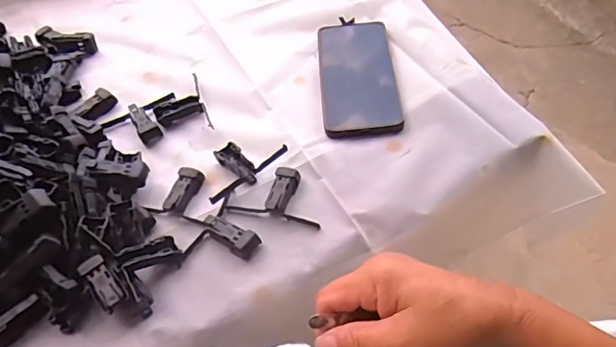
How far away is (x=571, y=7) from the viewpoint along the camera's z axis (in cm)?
147.8

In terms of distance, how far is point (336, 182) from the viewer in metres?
0.439

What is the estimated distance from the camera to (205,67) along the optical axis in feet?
1.811

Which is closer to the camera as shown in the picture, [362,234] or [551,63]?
[362,234]

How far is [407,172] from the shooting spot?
438 millimetres

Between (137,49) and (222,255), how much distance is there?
12.00 inches

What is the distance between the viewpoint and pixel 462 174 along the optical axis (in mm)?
427

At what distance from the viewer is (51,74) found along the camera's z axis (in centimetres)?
53.6

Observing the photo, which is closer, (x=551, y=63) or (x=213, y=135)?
(x=213, y=135)

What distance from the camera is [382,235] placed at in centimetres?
40.2

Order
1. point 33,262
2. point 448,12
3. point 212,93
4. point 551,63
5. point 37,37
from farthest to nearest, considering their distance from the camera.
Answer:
point 448,12 → point 551,63 → point 37,37 → point 212,93 → point 33,262

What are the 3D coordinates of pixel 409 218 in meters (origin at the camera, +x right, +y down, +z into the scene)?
(0.086, 0.038, 0.408)

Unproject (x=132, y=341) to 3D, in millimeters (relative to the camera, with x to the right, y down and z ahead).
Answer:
(-128, 124, 372)

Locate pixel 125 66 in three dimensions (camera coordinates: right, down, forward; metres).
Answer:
(-0.199, -0.117, 0.574)

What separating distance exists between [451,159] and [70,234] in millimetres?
323

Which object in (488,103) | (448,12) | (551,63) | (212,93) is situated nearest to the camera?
(488,103)

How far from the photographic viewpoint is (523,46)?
4.503 ft

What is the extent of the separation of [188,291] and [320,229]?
115mm

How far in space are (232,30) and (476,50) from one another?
0.994 meters

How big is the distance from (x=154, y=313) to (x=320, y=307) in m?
0.157

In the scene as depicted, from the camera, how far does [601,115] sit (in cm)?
118.8

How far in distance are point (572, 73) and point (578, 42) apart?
18.8cm
